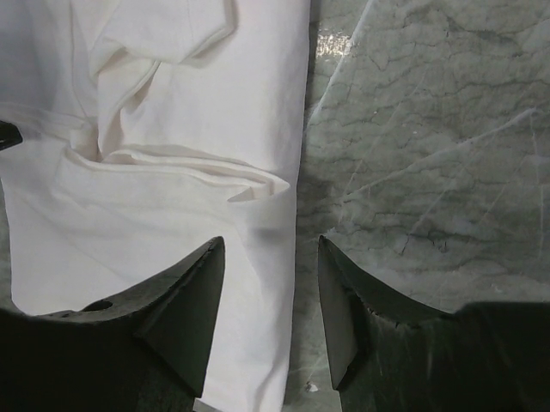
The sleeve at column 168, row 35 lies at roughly 17.0 centimeters from the camera.
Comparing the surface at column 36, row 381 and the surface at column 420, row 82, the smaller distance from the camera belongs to the surface at column 36, row 381.
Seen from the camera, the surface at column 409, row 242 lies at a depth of 17.8 centimeters.
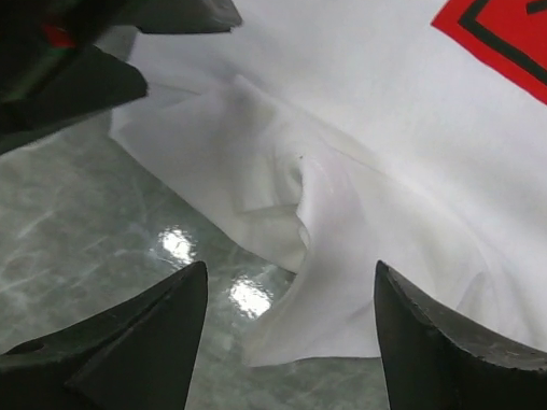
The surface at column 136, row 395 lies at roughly 8.9 centimeters from the camera.
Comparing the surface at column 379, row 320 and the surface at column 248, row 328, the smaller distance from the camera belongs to the surface at column 379, row 320.
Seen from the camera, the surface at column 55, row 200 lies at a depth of 25.1 centimeters.
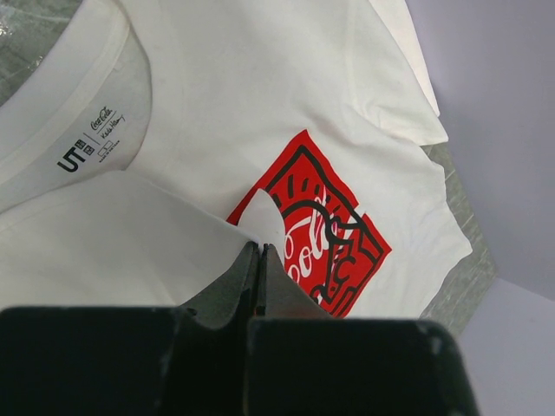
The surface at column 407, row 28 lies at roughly 34.0 centimeters from the camera.
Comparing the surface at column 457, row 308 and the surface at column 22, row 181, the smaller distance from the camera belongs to the surface at column 22, row 181.
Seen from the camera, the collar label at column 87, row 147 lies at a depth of 21.4 centimeters.
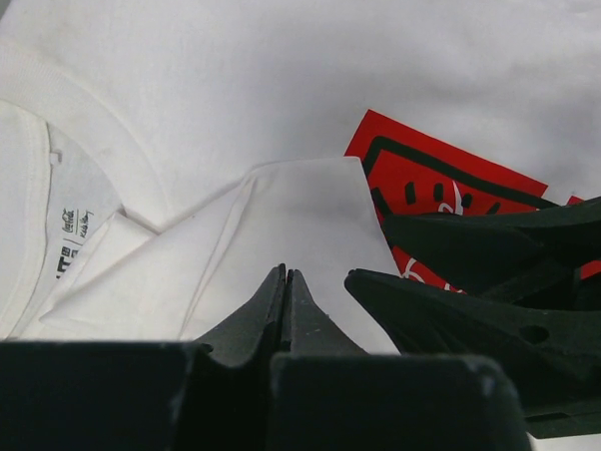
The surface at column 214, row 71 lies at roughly 19.4 centimeters from the camera.
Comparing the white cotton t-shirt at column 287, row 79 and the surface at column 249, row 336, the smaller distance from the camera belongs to the surface at column 249, row 336.
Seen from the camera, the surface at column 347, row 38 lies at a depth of 19.7 centimeters.
